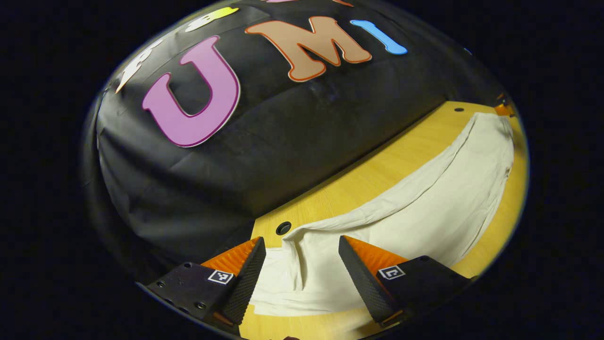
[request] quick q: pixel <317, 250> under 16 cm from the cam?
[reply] No.
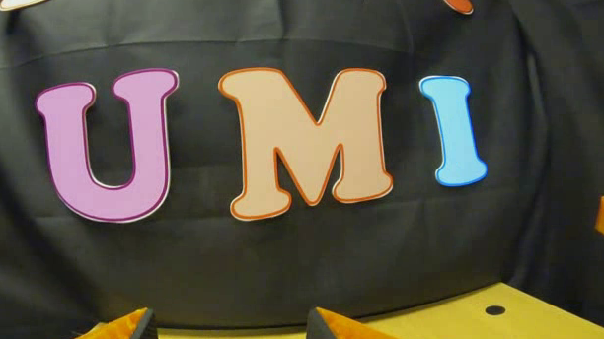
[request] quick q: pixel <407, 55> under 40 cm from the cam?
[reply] No.
